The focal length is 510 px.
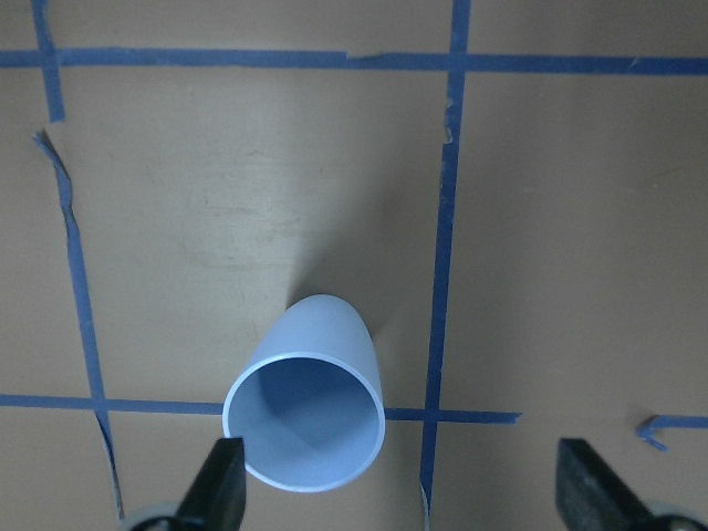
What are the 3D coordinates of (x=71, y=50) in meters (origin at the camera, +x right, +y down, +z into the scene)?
(-0.150, -0.112, 0.266)

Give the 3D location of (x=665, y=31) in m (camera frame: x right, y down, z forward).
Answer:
(0.156, -0.118, 0.258)

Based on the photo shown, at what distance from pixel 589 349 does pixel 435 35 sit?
206mm

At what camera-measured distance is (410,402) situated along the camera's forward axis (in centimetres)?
33.4

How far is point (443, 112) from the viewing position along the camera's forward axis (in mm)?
272

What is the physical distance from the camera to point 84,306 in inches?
12.40

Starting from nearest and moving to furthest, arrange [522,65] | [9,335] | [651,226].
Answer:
[522,65]
[651,226]
[9,335]

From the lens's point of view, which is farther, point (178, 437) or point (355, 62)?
point (178, 437)

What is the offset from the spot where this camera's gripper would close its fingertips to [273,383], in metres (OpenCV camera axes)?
(-0.063, 0.013, 0.146)

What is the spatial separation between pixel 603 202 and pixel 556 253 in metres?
0.037

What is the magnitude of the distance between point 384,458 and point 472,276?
0.143 m

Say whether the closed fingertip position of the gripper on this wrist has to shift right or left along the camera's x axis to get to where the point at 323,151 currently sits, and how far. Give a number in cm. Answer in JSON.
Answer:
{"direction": "left", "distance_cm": 3.1}

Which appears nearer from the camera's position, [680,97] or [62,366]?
[680,97]

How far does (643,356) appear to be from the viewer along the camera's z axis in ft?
1.046

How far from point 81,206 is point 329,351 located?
0.571ft

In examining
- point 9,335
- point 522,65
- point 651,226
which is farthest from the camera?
point 9,335

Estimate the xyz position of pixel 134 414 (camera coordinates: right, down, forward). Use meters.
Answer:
(-0.149, 0.100, 0.340)

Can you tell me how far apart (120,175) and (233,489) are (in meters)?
0.214

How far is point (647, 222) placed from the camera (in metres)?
0.290

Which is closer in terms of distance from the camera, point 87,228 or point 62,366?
point 87,228

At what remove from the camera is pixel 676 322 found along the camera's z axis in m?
0.311

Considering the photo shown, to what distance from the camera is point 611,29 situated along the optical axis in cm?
25.8

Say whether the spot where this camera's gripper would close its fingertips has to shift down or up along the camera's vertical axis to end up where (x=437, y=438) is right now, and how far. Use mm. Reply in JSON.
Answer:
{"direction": "down", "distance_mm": 58}

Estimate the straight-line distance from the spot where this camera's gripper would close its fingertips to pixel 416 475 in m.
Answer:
0.213

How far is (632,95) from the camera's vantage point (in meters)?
0.268

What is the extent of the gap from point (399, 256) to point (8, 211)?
22.7 cm

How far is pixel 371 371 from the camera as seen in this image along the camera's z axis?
0.787ft
